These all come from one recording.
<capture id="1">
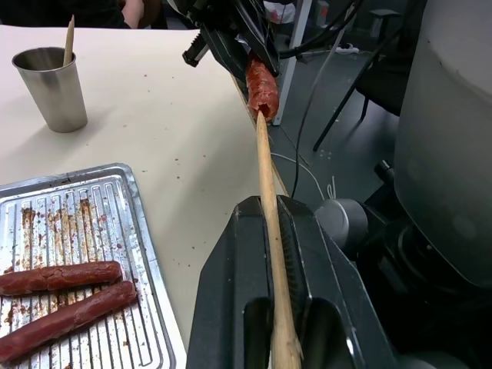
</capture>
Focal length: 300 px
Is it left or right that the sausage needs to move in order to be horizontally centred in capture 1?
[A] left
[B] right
[B] right
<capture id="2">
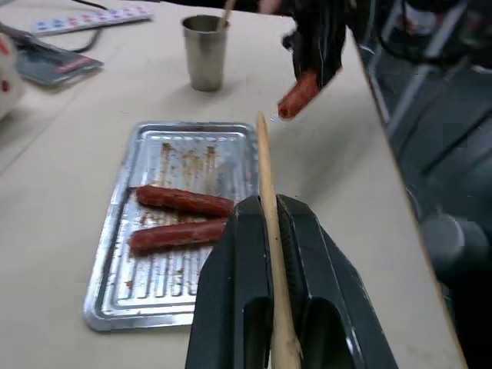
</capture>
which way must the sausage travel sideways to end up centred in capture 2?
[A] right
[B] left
[A] right
